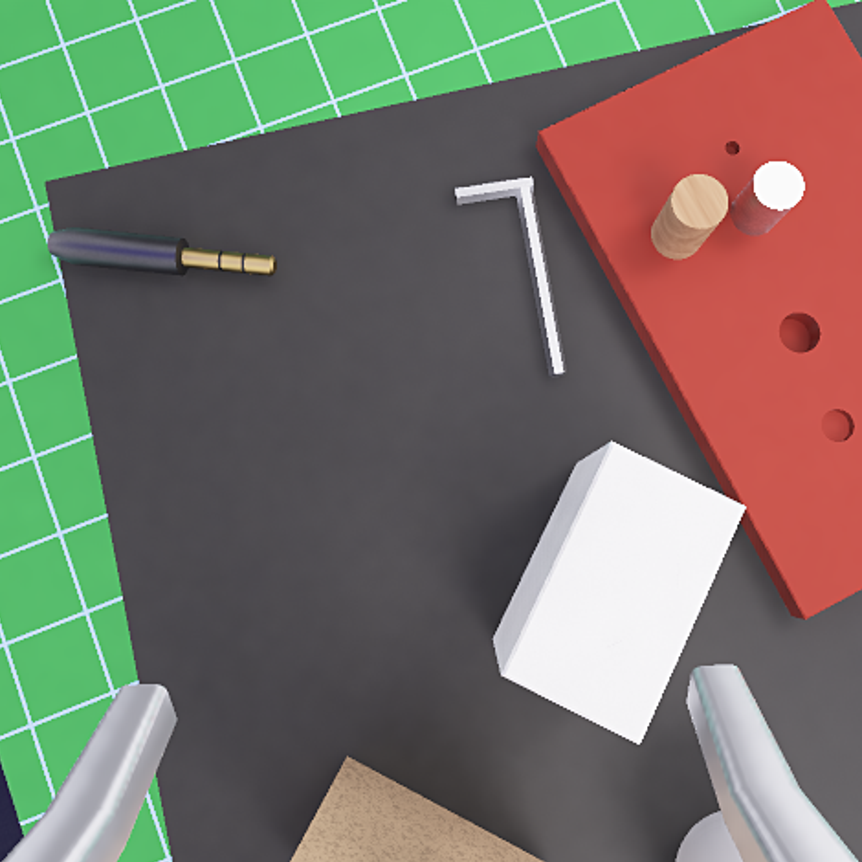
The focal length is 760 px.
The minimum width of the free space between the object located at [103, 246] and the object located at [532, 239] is 6.3 centimeters.
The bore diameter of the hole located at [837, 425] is 1.0 centimeters.
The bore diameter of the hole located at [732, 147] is 0.5 centimeters.
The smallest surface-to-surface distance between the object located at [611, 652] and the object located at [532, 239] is 2.9 centimeters.
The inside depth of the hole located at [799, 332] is 0.7 centimeters.
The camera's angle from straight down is 8°.
